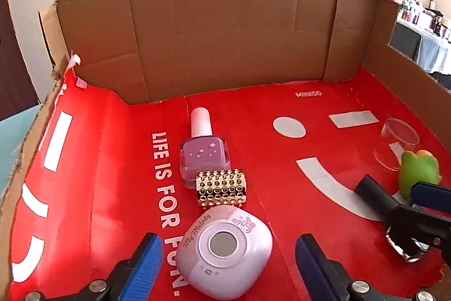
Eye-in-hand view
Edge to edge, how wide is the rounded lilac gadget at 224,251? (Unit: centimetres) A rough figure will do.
4

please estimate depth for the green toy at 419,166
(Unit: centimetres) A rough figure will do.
15

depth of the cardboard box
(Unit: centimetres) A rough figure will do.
19

